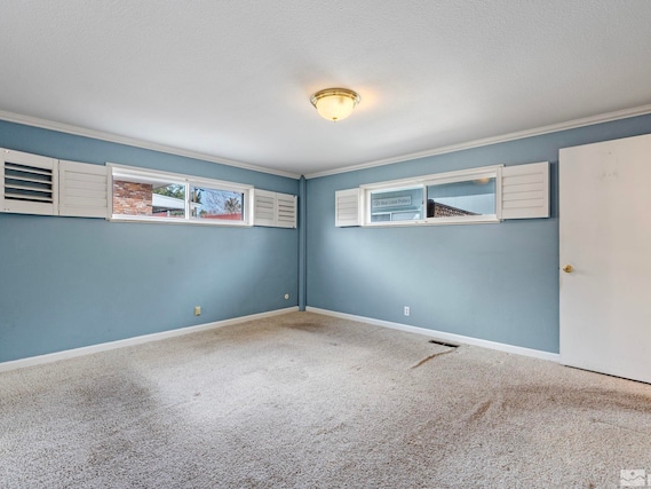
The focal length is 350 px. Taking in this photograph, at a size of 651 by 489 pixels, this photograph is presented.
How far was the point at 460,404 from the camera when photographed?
8.46 ft

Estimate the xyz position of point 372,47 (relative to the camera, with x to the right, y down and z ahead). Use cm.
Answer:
(29, -121, 215)

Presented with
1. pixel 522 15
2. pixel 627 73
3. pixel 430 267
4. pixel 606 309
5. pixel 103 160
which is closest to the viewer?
pixel 522 15

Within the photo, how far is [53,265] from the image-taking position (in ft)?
11.4

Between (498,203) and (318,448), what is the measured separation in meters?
3.17

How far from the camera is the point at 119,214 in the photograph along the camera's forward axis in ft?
13.1

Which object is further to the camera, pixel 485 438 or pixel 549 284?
pixel 549 284

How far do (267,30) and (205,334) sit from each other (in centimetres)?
361

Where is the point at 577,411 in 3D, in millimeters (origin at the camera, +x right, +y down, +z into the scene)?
(1775, 1177, 2478)

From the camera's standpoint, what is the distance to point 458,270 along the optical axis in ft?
14.0

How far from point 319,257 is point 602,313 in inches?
147

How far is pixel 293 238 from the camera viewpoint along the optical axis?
19.5 ft

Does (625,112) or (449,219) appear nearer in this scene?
(625,112)

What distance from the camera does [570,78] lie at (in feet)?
8.40

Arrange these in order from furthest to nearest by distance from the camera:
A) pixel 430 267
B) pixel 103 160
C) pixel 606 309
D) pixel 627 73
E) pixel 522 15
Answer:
1. pixel 430 267
2. pixel 103 160
3. pixel 606 309
4. pixel 627 73
5. pixel 522 15

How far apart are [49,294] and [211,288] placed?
1770 mm

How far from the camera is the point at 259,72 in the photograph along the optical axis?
2.45 metres

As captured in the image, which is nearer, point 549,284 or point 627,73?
point 627,73

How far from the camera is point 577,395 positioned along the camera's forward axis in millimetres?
2736

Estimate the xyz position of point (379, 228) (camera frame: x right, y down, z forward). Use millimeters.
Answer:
(773, -231, 5035)

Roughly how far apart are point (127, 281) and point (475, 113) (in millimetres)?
4051

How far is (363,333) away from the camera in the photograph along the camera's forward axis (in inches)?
179

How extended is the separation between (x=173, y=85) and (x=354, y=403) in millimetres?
2738
